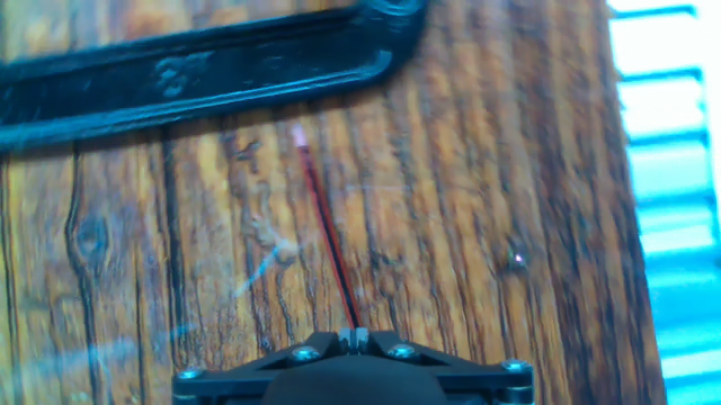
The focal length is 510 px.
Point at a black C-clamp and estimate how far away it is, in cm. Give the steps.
Position in the image: (91, 93)
Edge pixels: (205, 29), (220, 113)
Apparent span = √((220 − 205)² + (113 − 29)²) = 85 px
Actual span ≈ 4.6 cm
Distance from the camera = focal length × actual span / apparent span = 510 × 4.6 / 85 = 27.6 cm
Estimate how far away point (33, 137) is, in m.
0.28
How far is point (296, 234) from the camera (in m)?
0.30
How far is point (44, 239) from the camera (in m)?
0.29
